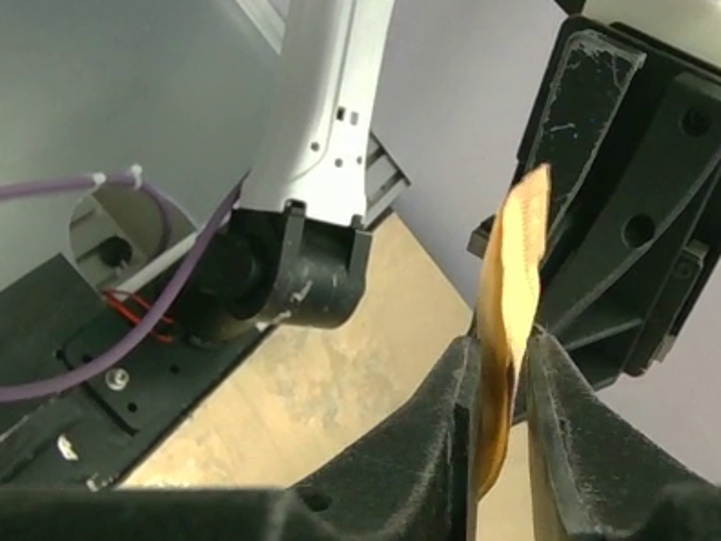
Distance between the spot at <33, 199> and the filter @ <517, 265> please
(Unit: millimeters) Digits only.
477

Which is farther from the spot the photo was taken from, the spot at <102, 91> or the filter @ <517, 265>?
spot at <102, 91>

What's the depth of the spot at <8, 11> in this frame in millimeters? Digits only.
597

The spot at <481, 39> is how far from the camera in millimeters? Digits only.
694

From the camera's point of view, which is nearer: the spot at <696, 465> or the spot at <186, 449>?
spot at <186, 449>

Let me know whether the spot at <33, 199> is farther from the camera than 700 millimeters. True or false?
false

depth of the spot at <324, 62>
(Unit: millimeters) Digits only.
486

